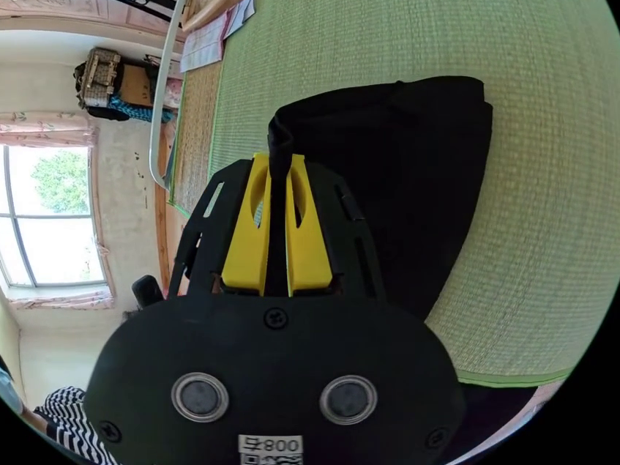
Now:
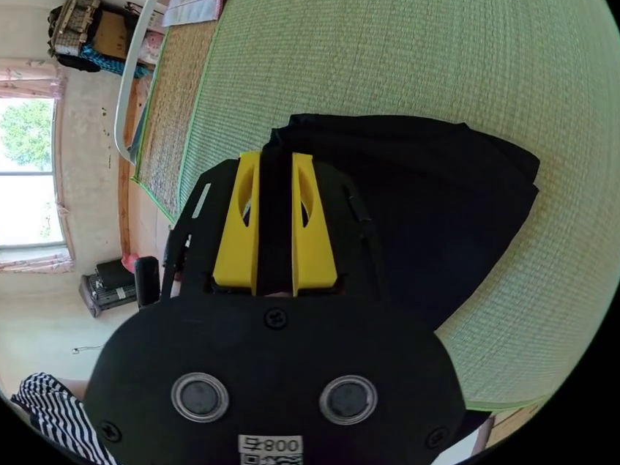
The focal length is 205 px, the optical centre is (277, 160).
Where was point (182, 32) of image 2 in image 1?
[197, 74]
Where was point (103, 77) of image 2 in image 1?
[133, 125]
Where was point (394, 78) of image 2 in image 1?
[344, 70]
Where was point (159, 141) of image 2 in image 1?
[188, 166]
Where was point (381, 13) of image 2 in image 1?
[329, 25]
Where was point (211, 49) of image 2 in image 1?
[220, 83]
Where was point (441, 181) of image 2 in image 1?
[392, 134]
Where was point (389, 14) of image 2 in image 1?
[334, 24]
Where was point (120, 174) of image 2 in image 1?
[157, 213]
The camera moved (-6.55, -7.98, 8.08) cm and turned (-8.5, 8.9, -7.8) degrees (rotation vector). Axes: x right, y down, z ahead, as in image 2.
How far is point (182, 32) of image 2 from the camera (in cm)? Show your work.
Match in image 1: (197, 74)
Lens distortion: too large to triangulate
Depth by eye ≈ 55.8 cm
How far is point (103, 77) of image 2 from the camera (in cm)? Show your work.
Match in image 1: (133, 125)
Lens distortion: too large to triangulate
Depth by eye ≈ 205.5 cm
